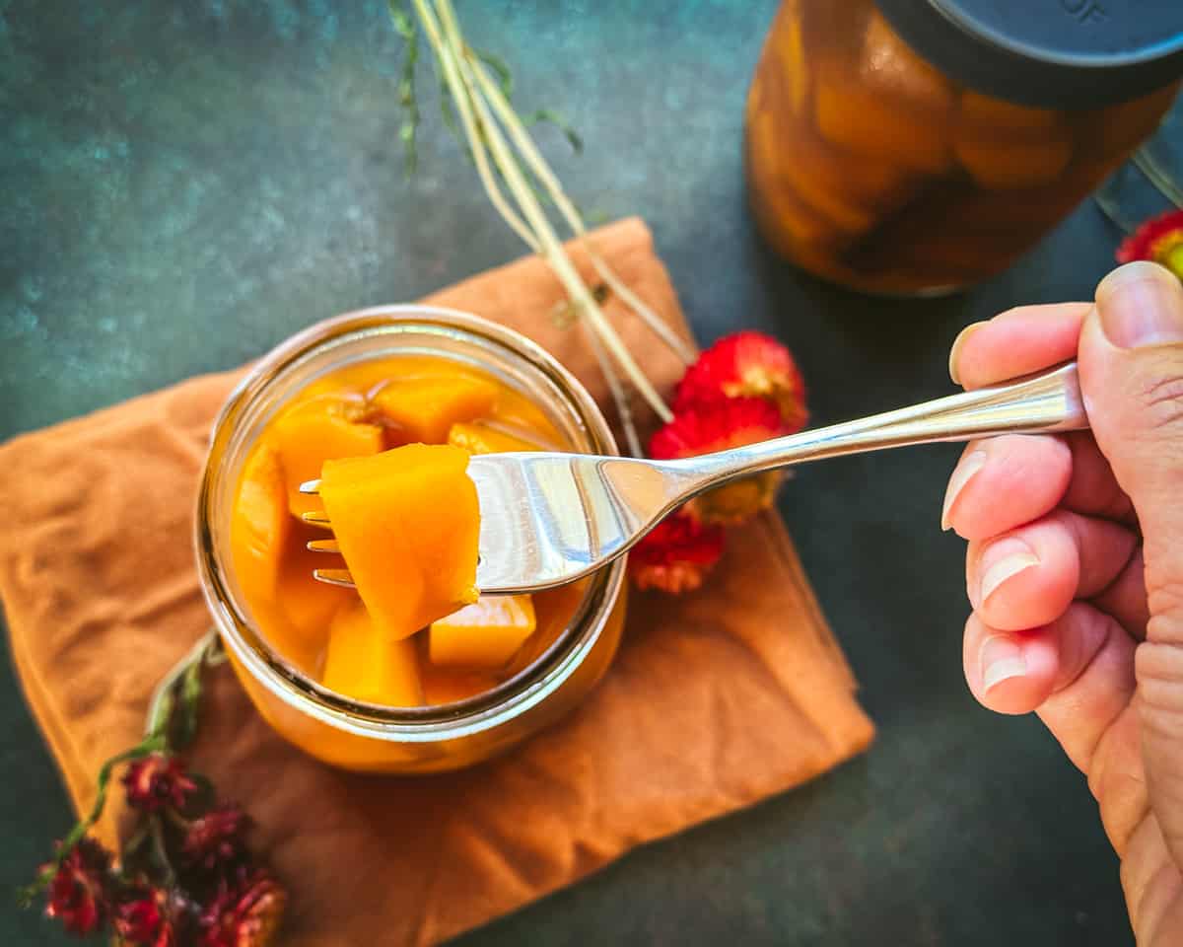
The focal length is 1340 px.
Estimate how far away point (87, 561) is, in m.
0.32
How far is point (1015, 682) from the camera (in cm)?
27.3
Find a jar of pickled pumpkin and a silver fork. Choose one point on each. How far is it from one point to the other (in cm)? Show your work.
Jar of pickled pumpkin: at (331, 626), depth ≈ 26.1 cm
Silver fork: at (638, 492), depth ≈ 25.4 cm
Offset in the image plane ≈ 6.5 cm
Depth offset = 26.1 - 25.4 = 0.7 cm
Total distance = √(offset in the image plane² + depth offset²) = √(6.5² + 0.7²) = 6.5 cm
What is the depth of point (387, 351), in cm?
27.8
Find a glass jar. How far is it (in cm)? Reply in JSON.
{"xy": [344, 714], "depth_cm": 24.8}
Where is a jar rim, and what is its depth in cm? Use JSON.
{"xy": [301, 681], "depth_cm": 24.7}
